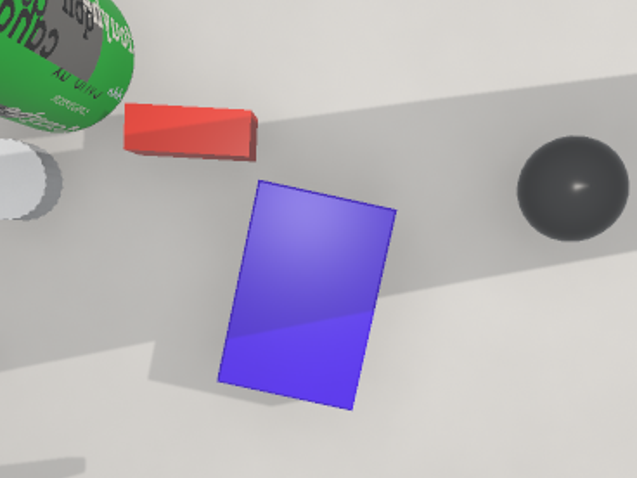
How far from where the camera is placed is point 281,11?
279 mm

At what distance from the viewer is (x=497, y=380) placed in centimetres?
27.7

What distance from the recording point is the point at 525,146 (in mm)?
275

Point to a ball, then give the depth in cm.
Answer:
[573,187], 23.4 cm

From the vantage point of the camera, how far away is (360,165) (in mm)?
278

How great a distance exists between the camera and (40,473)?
0.938ft

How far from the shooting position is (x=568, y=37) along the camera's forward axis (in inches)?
10.79

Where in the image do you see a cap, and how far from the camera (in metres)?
(14, 180), 0.268 metres

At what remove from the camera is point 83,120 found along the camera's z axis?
0.878 ft

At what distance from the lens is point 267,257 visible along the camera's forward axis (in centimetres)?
24.8

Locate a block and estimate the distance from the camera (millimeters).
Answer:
[305,295], 248 millimeters
